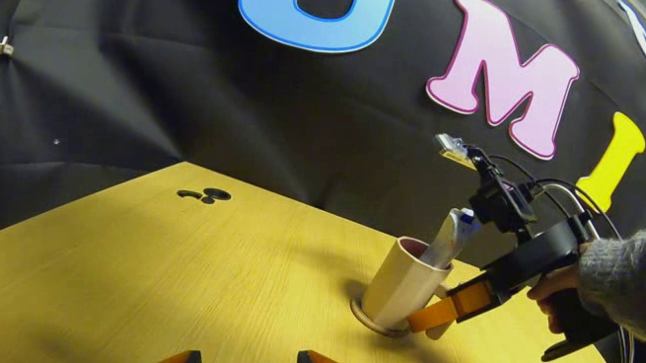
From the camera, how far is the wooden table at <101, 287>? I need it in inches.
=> 8.9
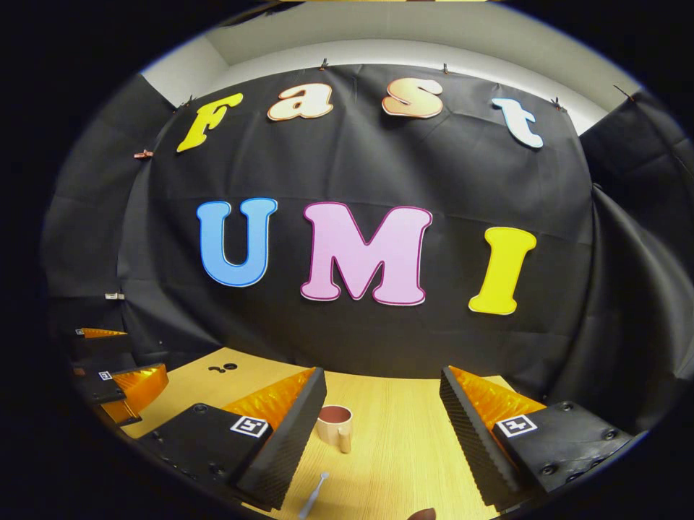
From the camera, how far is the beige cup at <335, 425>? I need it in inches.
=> 13.3
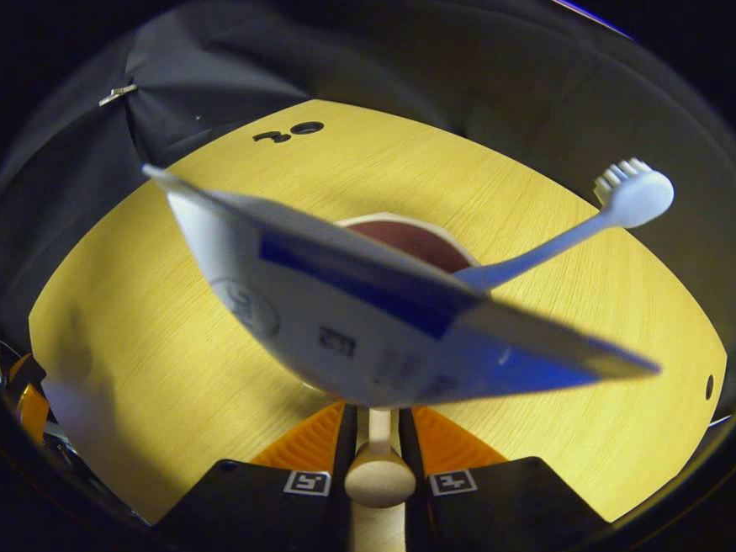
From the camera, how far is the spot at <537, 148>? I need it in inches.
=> 10.7
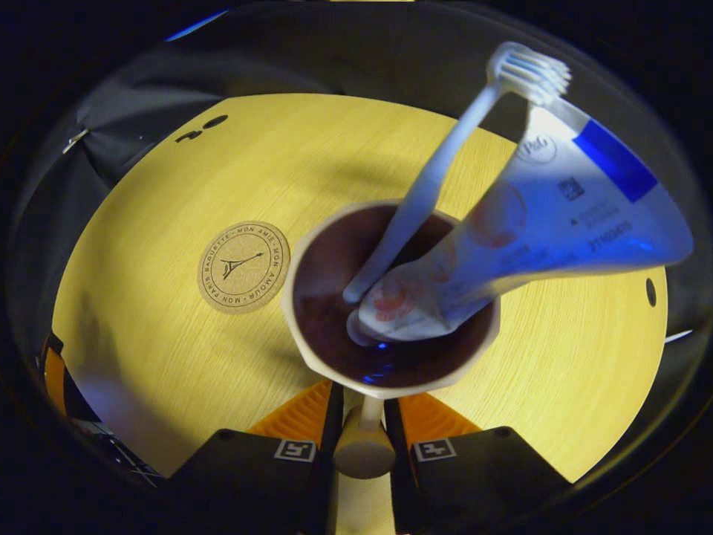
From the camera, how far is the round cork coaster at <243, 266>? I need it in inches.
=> 7.5
